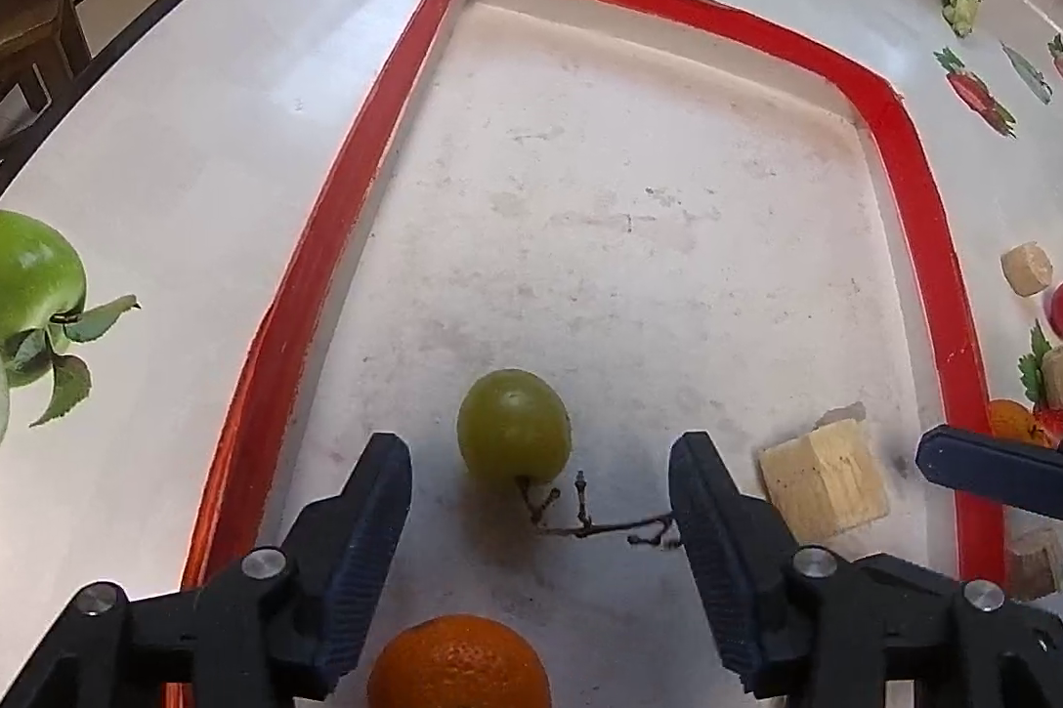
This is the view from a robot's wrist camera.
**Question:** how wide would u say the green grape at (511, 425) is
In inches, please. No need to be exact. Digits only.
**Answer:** 1

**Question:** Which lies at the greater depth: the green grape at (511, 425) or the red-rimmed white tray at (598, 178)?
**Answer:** red-rimmed white tray

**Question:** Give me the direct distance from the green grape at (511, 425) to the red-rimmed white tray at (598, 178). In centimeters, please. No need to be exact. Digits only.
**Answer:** 10

